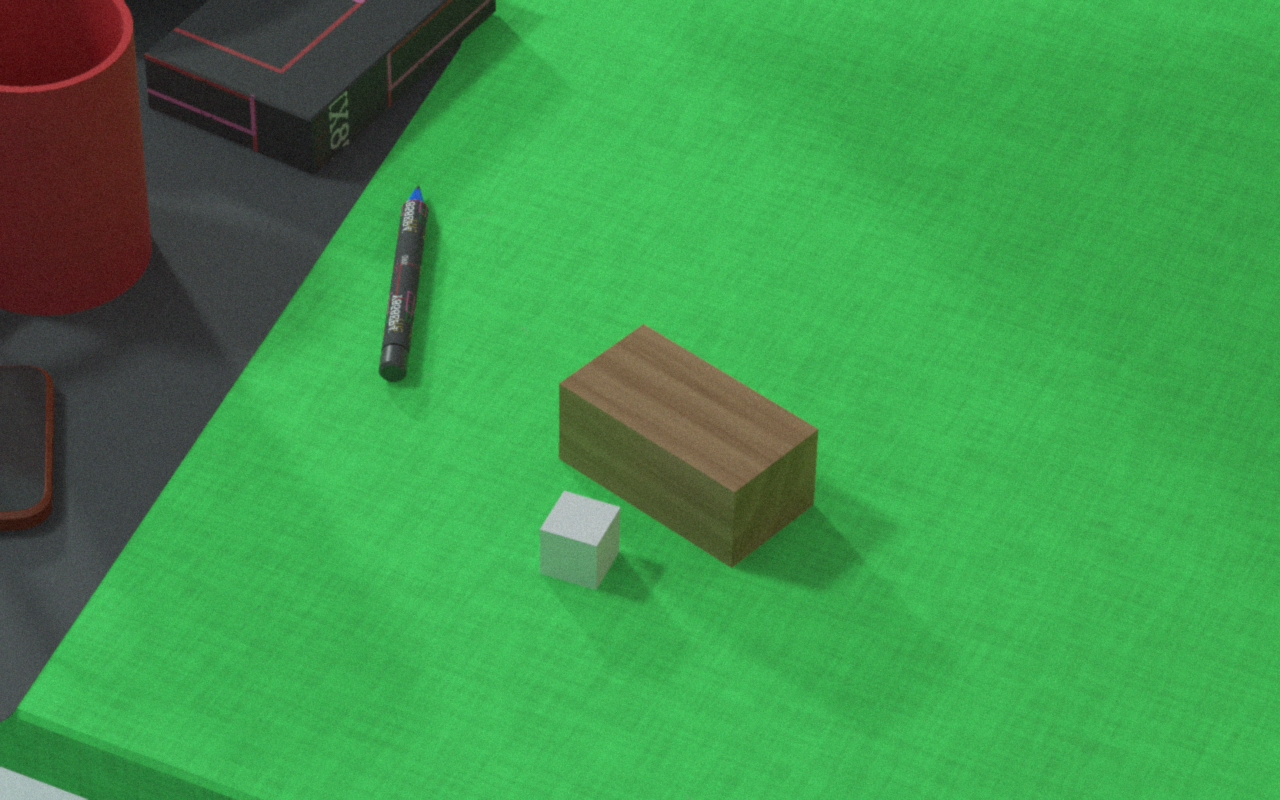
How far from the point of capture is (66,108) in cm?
130.9

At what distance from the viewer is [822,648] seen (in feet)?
4.102

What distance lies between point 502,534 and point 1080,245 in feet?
0.811

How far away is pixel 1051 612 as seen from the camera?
1.264 metres

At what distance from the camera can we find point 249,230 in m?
1.399

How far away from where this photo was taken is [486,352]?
1353mm

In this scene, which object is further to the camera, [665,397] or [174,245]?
[174,245]

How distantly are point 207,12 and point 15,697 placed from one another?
32.2 cm

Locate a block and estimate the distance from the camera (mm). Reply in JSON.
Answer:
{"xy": [687, 444], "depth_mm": 1271}

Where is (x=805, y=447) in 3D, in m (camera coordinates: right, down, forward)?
(0.053, 0.015, 1.276)

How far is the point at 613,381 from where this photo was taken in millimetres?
1293

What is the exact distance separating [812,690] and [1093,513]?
12.4cm

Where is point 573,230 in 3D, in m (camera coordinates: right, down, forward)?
(-0.023, -0.059, 1.402)

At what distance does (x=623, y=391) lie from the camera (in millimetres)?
1289

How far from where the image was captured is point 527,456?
1314 millimetres

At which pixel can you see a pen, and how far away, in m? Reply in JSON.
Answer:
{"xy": [404, 288], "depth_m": 1.362}

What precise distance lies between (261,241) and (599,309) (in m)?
0.122
